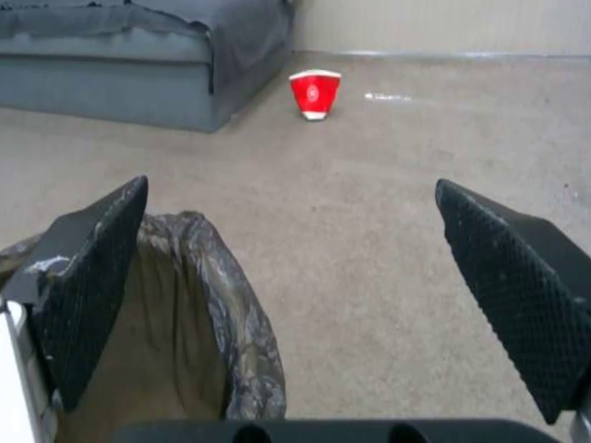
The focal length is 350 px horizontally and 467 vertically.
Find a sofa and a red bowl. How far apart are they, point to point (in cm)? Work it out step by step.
Sofa: at (123, 63), depth ≈ 108.4 cm
Red bowl: at (315, 93), depth ≈ 103.8 cm
Difference in the image plane ≈ 59.0 cm
Depth difference = 108.4 − 103.8 = 4.6 cm
Total distance = √(difference in the image plane² + depth difference²) = √(59.0² + 4.6²) = 59.2 cm
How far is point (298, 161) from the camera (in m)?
0.899
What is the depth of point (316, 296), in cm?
57.4
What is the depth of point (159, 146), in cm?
103.8
